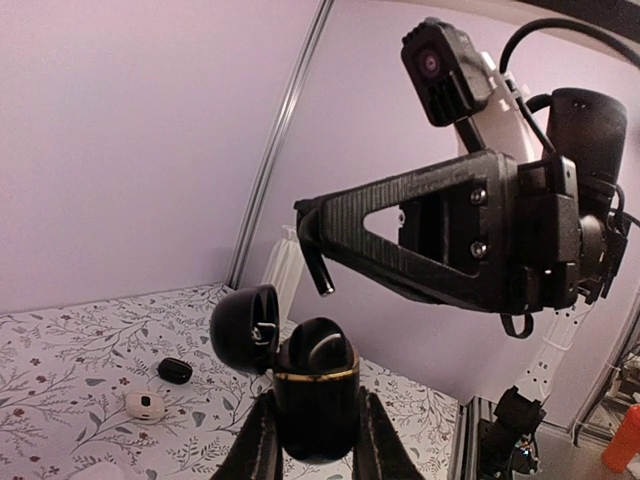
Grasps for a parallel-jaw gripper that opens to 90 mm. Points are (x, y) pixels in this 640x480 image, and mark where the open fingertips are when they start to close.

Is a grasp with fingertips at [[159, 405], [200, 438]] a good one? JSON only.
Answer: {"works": false, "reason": "finger_hits_object"}

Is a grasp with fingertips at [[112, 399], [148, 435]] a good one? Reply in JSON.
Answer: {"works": false, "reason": "slips"}

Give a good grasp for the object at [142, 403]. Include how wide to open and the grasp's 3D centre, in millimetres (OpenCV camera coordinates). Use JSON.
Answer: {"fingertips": [[124, 393], [162, 427]], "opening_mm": 78, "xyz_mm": [-232, 233, 372]}

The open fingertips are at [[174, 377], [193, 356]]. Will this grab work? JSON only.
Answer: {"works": false, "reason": "finger_hits_object"}

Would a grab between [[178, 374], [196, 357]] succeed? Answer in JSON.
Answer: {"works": false, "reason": "finger_hits_object"}

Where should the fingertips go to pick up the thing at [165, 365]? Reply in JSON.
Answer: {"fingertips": [[151, 366], [197, 383]]}

